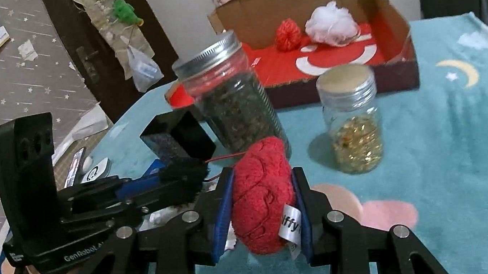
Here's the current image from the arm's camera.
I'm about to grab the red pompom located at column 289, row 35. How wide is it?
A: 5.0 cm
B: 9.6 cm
A: 5.0 cm
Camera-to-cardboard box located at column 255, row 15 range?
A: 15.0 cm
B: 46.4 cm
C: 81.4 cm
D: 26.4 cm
B: 46.4 cm
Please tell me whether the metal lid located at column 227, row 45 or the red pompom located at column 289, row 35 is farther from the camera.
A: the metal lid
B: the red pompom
B: the red pompom
